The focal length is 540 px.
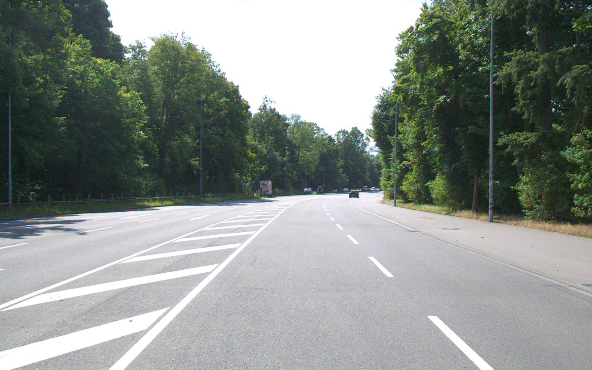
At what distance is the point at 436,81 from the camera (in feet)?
112

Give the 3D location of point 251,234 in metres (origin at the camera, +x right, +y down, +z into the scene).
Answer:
(-1.46, 1.54, 17.85)

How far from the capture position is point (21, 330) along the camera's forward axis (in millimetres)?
5741

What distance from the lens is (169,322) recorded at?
6258 mm

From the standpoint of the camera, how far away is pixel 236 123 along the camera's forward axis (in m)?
73.6

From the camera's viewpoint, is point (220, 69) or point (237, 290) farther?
point (220, 69)

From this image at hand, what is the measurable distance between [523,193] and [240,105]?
52908 mm

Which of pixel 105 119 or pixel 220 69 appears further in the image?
pixel 220 69

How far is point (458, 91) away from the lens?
32120mm

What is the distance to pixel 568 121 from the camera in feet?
71.1

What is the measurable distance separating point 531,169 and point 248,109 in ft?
182

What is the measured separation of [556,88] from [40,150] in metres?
30.0

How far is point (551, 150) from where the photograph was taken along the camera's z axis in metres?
24.4

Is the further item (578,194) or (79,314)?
(578,194)

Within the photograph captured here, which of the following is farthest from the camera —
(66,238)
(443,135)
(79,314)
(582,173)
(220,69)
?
(220,69)

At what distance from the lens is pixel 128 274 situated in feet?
30.5

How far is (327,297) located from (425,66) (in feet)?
96.0

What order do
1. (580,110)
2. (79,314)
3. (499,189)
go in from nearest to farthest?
(79,314)
(580,110)
(499,189)

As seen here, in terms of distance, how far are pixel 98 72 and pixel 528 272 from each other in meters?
39.9

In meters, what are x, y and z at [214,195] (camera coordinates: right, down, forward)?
(-9.19, 1.17, 61.54)

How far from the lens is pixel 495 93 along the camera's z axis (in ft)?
95.1

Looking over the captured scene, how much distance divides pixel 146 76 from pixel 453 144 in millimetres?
36033

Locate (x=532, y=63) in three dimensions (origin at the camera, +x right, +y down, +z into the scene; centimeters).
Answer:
(1028, -503, 2339)
